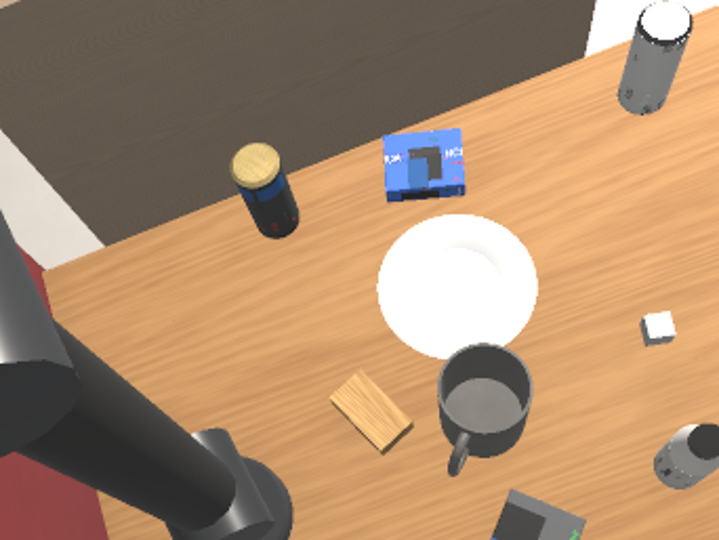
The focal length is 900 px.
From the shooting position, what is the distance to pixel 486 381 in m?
0.953

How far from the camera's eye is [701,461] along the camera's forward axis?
80.3 cm

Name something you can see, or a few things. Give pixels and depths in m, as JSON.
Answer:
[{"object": "block", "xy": [371, 412], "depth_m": 0.928}, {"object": "bottle", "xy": [690, 454], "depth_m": 0.806}, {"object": "can", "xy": [265, 190], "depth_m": 0.940}]

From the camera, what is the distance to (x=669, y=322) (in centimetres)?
93.5

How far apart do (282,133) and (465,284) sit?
1.880 feet

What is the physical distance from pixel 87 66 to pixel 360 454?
62.6cm

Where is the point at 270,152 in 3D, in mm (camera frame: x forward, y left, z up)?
(940, 94, 122)

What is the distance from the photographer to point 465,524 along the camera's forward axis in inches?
35.45

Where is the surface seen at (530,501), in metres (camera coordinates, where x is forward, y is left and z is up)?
(0.606, -0.115, -0.156)

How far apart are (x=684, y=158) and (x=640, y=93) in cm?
8.8

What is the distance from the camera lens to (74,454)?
48.4 centimetres

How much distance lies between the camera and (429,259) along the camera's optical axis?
1015 mm

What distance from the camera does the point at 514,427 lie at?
2.734 feet

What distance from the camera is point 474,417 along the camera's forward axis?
939 mm
